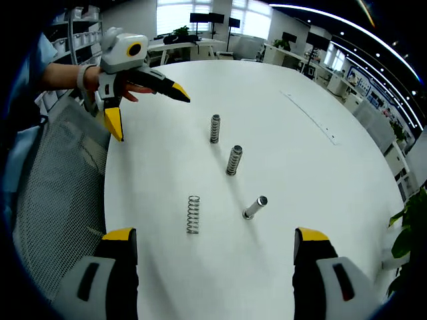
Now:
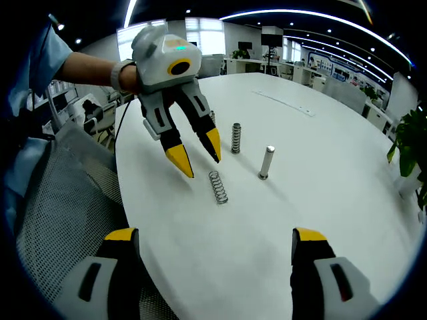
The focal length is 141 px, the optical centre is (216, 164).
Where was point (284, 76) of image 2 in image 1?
[320, 80]
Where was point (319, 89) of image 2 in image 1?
[351, 109]
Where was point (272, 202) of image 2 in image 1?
[244, 248]
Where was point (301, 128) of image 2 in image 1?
[318, 159]
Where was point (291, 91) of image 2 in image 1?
[321, 104]
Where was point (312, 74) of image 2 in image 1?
[348, 88]
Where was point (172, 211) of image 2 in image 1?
[143, 222]
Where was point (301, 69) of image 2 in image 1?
[339, 80]
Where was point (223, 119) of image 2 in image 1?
[235, 121]
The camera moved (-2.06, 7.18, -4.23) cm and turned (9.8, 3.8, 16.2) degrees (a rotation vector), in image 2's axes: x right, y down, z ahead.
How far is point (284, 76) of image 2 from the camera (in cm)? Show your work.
Match in image 1: (320, 80)
Lens distortion: too large to triangulate
Depth by eye ~ 428.5 cm
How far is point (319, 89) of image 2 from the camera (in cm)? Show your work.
Match in image 1: (351, 109)
Lens distortion: too large to triangulate
Depth by eye ~ 173.3 cm
